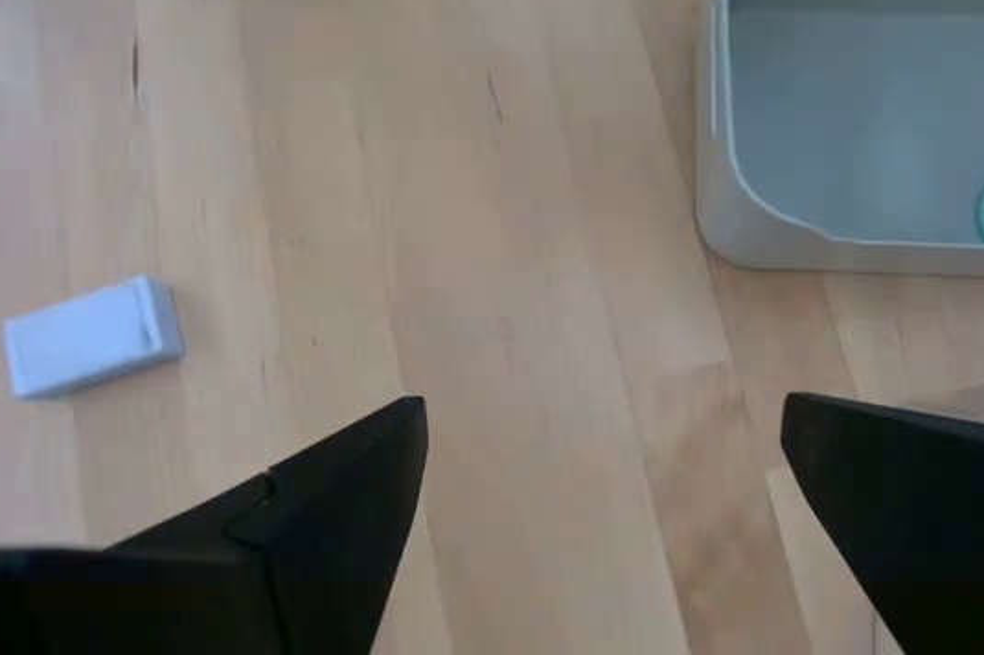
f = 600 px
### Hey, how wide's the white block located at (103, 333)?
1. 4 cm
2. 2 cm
1. 4 cm

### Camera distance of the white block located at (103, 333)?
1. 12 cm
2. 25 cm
2. 25 cm

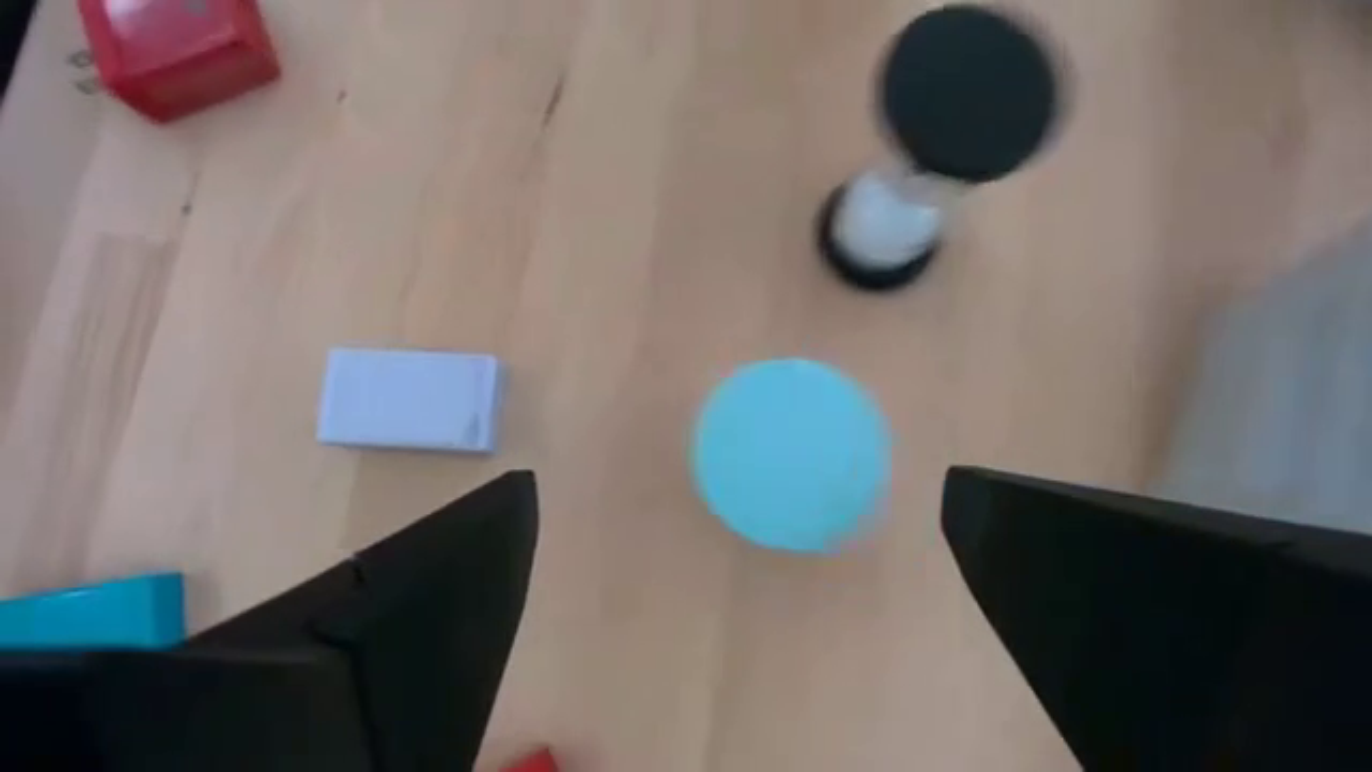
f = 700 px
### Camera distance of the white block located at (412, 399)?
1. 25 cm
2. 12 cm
1. 25 cm

